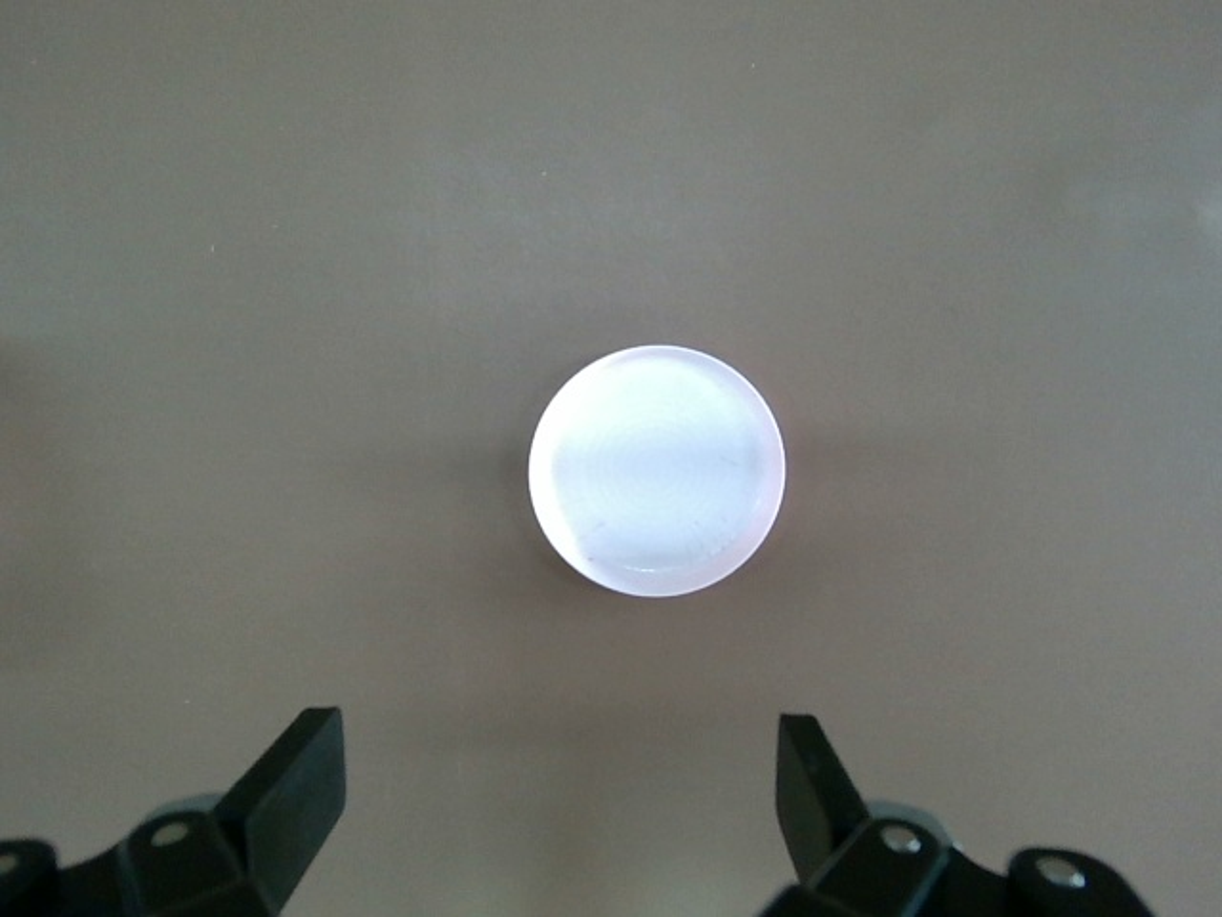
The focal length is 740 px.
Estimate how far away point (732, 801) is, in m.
0.604
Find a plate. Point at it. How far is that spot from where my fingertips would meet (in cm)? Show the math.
Where the fingertips would meet: at (567, 730), depth ≈ 16.4 cm
Plate: at (655, 449), depth ≈ 54.5 cm
Forward = object depth - fingertip depth = 54.5 - 16.4 = 38.1 cm
Right of the fingertips ≈ 4.0 cm
Down from the fingertips ≈ -6.8 cm
Straight-line distance = sqrt(forward^2 + right^2 + down^2) = sqrt(38.1^2 + 4.0^2 + (-6.8)^2) = 38.9 cm
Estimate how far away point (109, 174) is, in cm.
51.0
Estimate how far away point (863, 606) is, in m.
0.573
